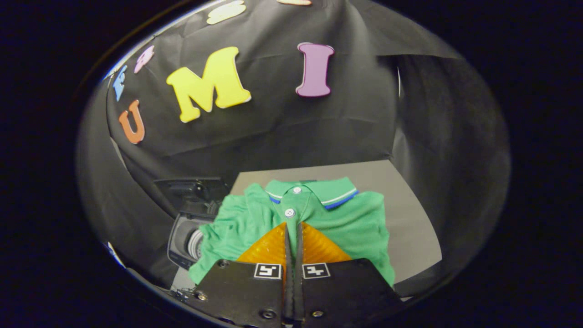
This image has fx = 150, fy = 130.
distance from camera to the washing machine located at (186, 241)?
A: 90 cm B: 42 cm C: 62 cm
B
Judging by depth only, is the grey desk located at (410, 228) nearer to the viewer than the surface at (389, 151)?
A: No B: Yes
B
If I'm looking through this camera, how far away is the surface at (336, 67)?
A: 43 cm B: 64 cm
A
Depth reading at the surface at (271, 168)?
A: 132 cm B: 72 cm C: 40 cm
B
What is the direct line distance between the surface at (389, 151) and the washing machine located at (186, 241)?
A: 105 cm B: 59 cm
A
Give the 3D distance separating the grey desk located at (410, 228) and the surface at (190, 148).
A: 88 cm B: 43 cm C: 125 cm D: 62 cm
A
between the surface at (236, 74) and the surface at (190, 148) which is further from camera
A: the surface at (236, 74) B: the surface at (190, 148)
B
